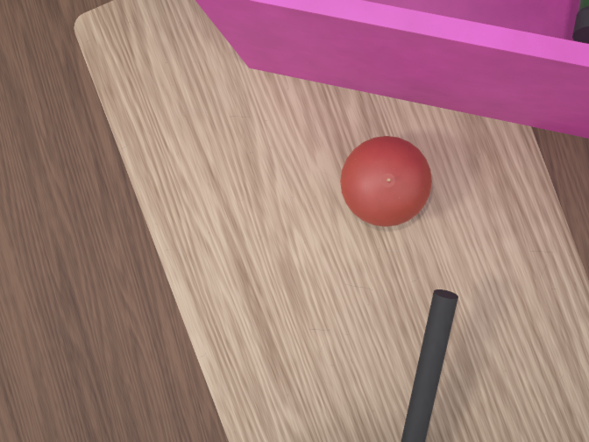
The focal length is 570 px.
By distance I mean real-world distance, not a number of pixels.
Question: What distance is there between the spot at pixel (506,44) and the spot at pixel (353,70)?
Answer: Best guess: 16.3 cm.

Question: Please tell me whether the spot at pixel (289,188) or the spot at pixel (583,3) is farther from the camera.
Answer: My answer is the spot at pixel (289,188).

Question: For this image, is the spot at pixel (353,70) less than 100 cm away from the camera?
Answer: yes

